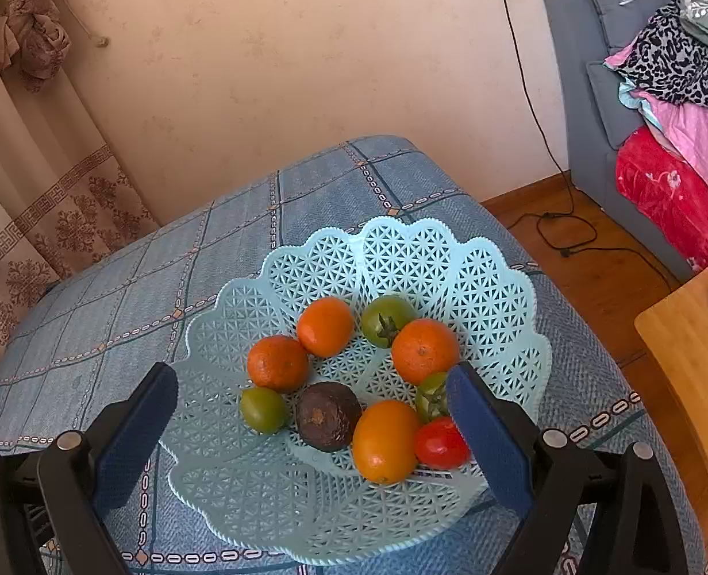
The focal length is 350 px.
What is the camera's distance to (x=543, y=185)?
1.345 metres

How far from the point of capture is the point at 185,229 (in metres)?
0.514

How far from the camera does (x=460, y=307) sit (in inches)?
8.27

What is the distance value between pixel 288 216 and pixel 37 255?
0.665 meters

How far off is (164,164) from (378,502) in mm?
1249

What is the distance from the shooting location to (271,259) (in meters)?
0.255

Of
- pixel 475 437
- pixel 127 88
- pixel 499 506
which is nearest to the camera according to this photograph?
pixel 475 437

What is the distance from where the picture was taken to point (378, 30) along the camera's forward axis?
90.5 cm

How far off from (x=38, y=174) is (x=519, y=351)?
3.377 ft

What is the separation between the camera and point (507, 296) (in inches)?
6.93

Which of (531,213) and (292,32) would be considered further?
(531,213)

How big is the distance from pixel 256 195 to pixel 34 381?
0.444 meters

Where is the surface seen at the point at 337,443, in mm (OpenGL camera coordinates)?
(-7, -81, -170)

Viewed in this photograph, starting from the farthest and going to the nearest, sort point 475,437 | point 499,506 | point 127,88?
point 127,88 > point 499,506 > point 475,437

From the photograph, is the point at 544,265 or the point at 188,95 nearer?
the point at 188,95

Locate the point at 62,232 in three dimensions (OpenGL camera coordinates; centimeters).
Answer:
(-76.6, 13.8, -69.2)

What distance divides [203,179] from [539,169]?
1.356 meters

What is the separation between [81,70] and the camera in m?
0.754

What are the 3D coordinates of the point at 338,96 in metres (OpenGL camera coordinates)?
(-0.035, 0.618, -1.027)

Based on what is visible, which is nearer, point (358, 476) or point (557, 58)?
point (358, 476)

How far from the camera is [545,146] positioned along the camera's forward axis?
124.4cm

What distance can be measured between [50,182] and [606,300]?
1668mm

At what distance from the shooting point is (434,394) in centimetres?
15.9
